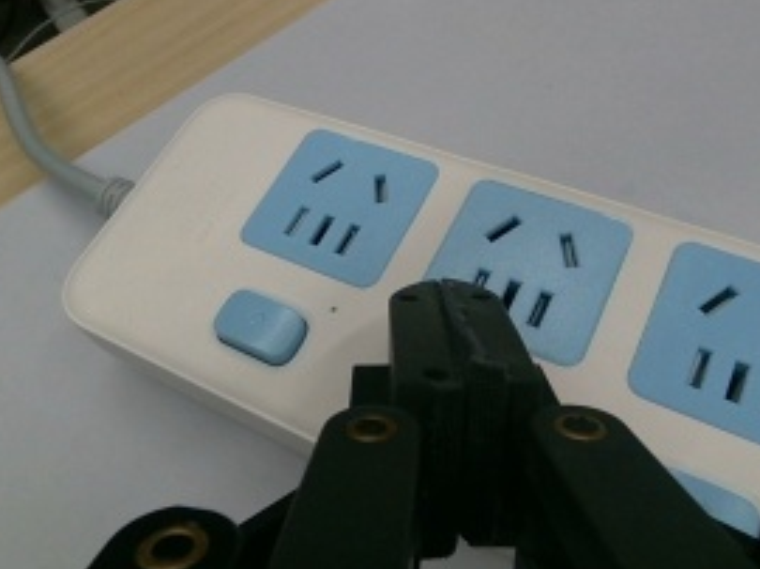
**Question:** To touch the power strip and then the blue button near 263,330, should the gripper travel to the right or left?
**Answer:** Left.

**Question:** If the blue button near 263,330 were spun around to face directly toward the power strip, which side of the picture would it be facing, right or left?
**Answer:** Right.

